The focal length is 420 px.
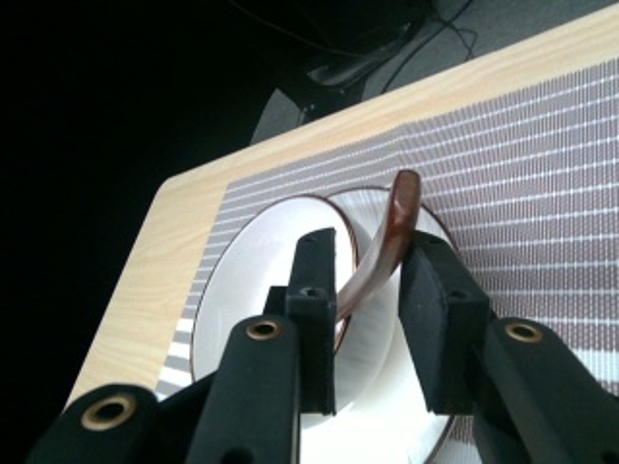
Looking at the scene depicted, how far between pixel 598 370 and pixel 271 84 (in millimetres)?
1436

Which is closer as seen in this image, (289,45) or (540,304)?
(540,304)

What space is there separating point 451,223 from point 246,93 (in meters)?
1.338

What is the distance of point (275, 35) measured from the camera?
4.598 feet

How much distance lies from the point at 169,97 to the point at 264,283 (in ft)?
3.749

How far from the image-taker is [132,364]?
437 mm

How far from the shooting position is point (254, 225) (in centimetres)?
24.2

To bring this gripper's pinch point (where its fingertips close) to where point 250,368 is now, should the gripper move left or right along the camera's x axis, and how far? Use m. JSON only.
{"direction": "left", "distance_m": 0.022}

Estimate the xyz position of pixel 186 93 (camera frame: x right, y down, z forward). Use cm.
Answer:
(-36.9, -41.8, 128.0)

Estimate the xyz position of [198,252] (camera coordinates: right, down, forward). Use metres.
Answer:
(-0.115, 0.021, 0.440)

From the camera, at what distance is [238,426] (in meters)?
0.051

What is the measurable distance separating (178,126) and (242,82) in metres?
0.321

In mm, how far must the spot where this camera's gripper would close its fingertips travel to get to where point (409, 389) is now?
119

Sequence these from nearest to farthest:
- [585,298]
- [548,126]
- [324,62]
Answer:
[585,298]
[548,126]
[324,62]

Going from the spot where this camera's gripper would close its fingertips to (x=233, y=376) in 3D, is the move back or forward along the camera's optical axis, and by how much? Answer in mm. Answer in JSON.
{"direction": "back", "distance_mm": 52}

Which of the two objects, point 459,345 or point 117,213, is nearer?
point 459,345

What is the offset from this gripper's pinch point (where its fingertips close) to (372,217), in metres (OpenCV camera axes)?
(0.021, -0.014, 0.115)

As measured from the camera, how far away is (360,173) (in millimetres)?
314

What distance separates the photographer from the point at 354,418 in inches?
8.64

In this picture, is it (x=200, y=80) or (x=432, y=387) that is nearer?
(x=432, y=387)

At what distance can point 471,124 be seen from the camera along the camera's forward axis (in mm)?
260

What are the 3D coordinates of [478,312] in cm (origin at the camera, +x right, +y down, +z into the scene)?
(3.0, 1.4, 7.3)

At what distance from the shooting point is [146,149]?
1.176 meters

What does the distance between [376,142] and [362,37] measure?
132.4 centimetres

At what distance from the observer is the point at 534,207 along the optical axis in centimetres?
20.7

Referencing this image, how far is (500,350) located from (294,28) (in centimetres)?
156.8

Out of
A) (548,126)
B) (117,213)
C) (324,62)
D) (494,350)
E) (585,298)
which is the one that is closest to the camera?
(494,350)
